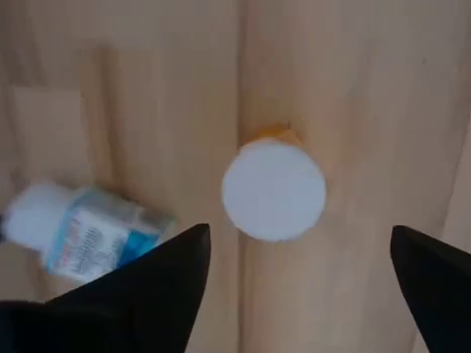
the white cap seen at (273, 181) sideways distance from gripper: 1.2 centimetres left
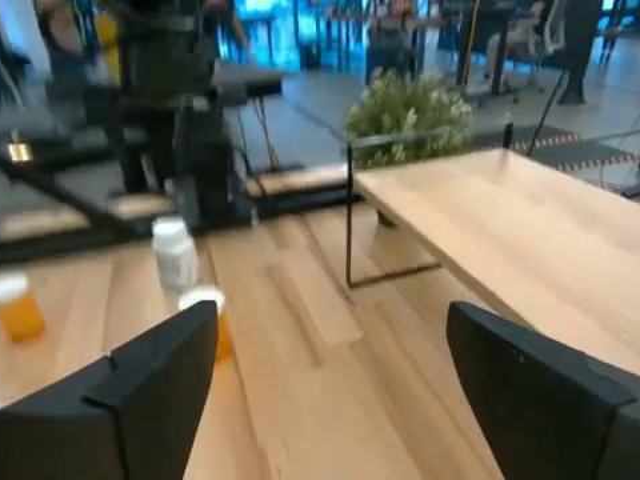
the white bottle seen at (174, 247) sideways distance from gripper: 15.7 centimetres left
